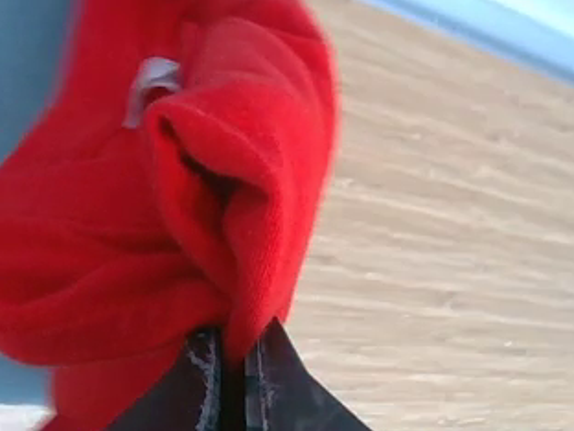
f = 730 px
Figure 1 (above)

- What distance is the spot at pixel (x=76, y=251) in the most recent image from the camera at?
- 0.172 meters
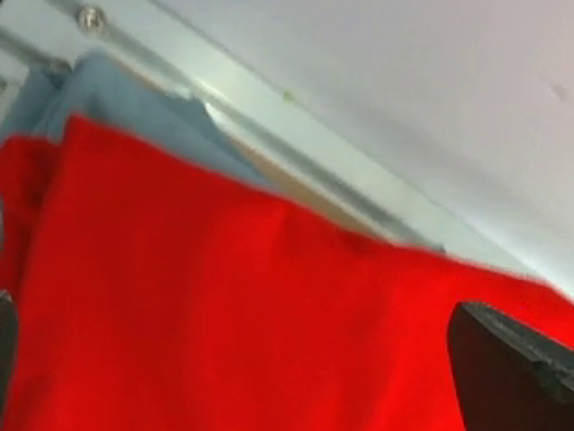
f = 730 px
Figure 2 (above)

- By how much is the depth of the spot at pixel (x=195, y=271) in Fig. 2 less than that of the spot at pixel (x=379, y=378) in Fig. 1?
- 0.188 meters
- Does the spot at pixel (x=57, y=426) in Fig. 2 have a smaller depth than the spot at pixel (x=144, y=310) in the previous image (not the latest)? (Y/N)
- N
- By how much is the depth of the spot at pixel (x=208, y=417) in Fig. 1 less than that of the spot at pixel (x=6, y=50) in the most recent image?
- 0.199 meters
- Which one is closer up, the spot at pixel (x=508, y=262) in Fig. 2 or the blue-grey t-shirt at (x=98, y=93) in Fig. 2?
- The blue-grey t-shirt at (x=98, y=93) in Fig. 2
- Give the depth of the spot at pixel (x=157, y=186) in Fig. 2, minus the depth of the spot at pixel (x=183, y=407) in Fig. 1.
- 0.172 meters
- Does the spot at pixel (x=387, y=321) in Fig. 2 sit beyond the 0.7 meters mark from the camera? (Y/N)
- N
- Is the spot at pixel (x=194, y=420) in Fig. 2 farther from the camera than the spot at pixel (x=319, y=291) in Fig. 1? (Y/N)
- N
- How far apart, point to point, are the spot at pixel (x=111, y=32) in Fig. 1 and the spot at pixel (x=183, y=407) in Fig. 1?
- 0.213 meters
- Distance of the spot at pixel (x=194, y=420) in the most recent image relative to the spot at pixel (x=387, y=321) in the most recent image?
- 0.088 meters
